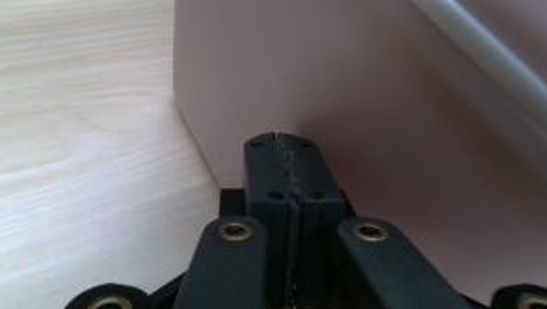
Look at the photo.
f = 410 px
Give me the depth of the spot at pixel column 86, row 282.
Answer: That's 14.4cm.
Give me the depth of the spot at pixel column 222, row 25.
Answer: That's 12.9cm.
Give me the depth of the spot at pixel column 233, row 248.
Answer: That's 6.9cm.
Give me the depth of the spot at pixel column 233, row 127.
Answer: That's 15.7cm.
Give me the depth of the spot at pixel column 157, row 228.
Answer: That's 16.2cm.
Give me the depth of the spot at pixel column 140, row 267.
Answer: That's 15.2cm.
